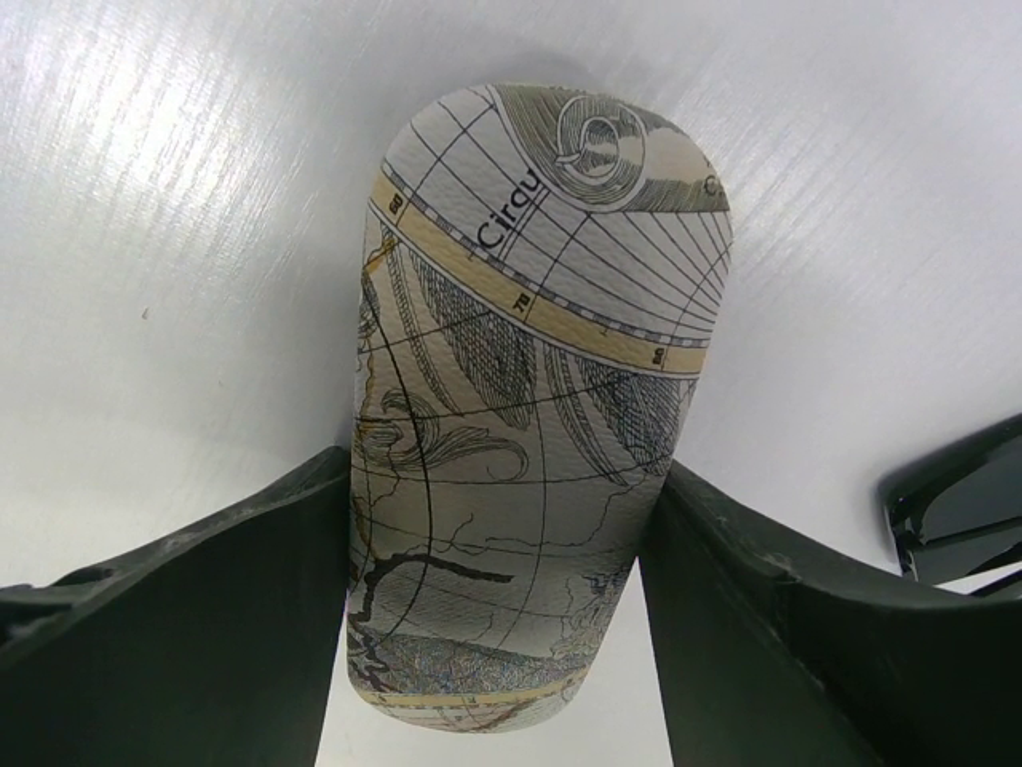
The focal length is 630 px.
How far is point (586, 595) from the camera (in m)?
0.13
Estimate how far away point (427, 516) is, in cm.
11.5
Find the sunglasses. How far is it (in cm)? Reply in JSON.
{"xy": [960, 508], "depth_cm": 17.2}
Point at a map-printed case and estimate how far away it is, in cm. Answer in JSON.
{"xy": [535, 321], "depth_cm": 10.1}
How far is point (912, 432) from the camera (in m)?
0.17
